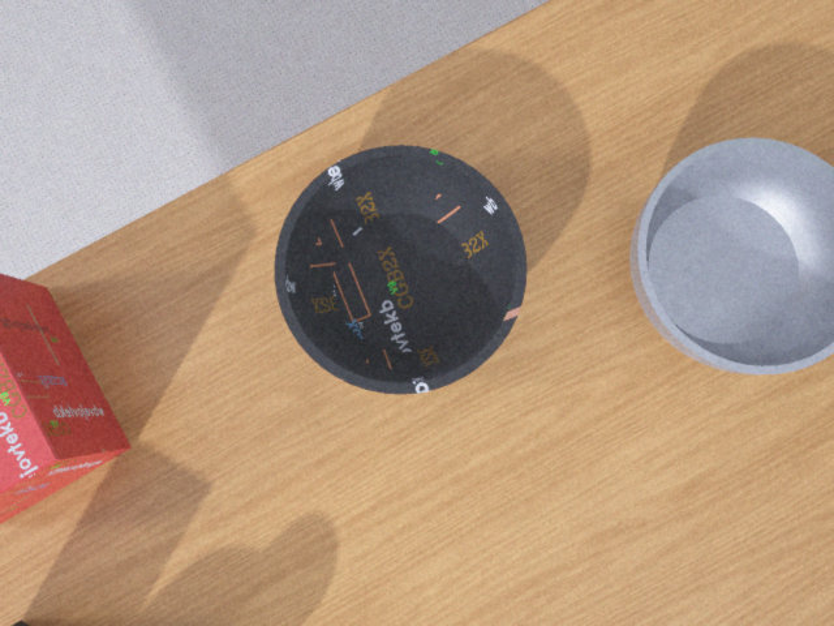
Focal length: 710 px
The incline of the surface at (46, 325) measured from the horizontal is 90°.
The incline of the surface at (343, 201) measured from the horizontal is 66°.
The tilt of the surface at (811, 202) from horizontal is 70°.
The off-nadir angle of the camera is 7°.
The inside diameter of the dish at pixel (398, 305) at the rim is 90 mm.
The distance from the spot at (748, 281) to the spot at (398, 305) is 153 mm.
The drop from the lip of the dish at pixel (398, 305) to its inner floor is 35 mm.
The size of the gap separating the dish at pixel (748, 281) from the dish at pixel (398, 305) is 44 mm.
